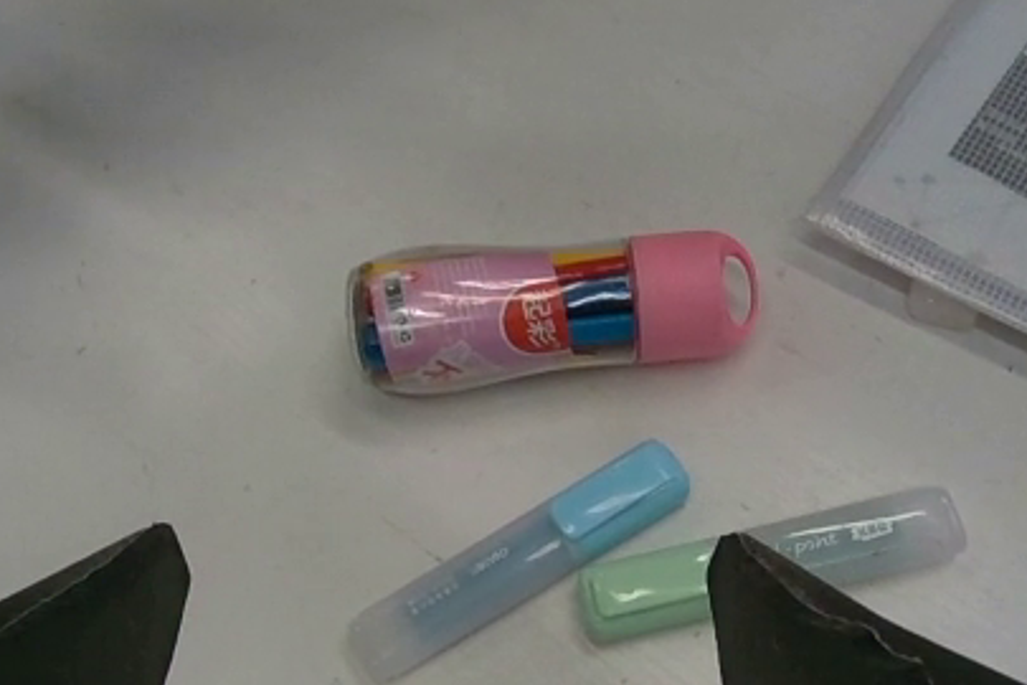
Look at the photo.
After img = np.fliplr(img), which side of the green highlighter at (896, 534) is the pen tube at (625, 495) on, right or left?
right
If the pen tube at (625, 495) shifted slightly left in the frame, would the horizontal distance between the pen tube at (625, 495) and the green highlighter at (896, 534) shrink?
no
